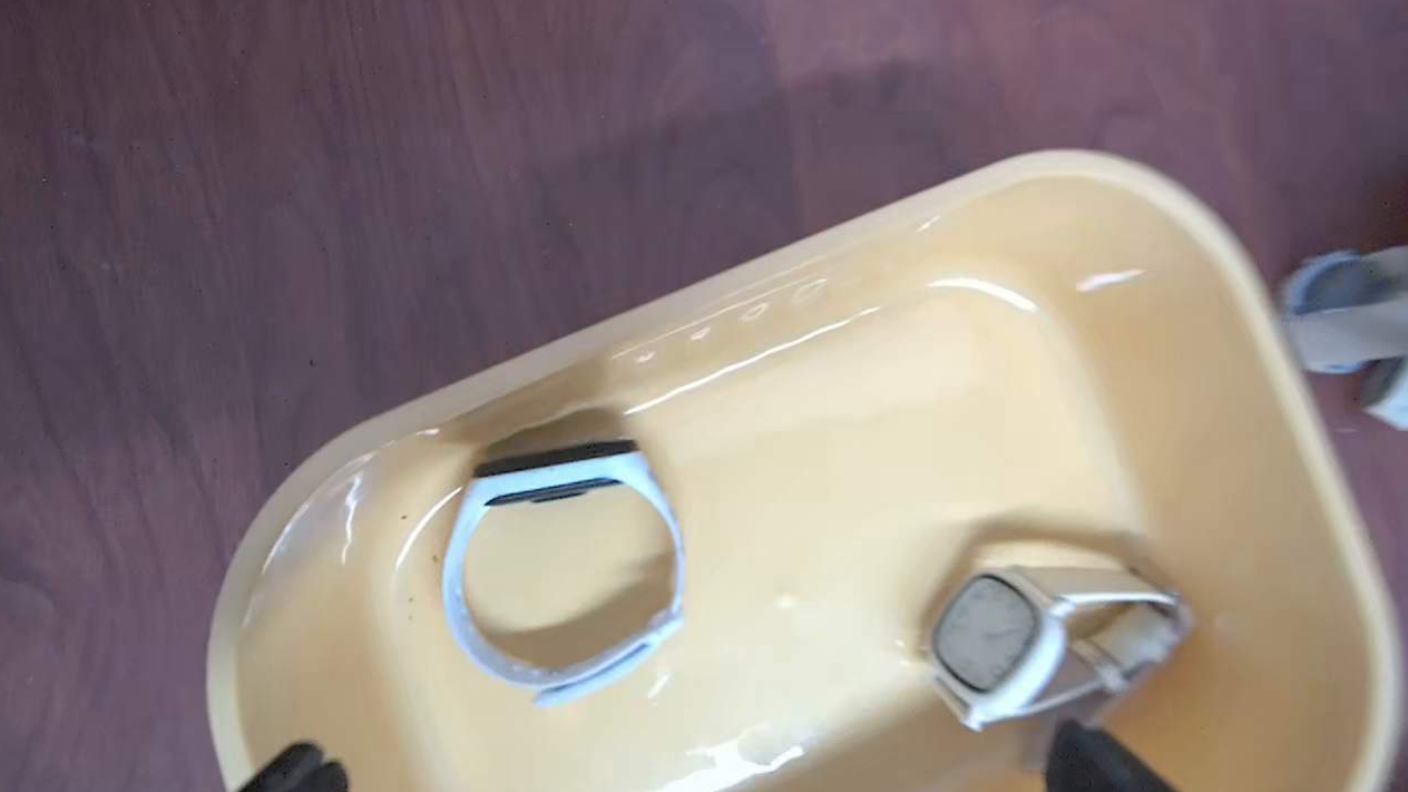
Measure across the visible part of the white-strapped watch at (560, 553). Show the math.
Real size ≈ 6.6 cm
Edges: (543, 452), (585, 694)
Size in the image = √((585 - 543)² + (694 - 452)²) = 246 px
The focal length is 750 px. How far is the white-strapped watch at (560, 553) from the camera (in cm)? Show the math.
Distance from the camera = focal length × real size / size in the image = 750 × 6.6 / 246 = 20.1 cm
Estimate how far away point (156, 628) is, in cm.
20.9
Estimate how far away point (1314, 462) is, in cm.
18.2
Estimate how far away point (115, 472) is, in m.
0.212
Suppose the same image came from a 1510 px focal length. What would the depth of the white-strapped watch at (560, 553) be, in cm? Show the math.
Distance from the camera = focal length × real size / size in the image = 1510 × 6.6 / 246 = 40.5 cm
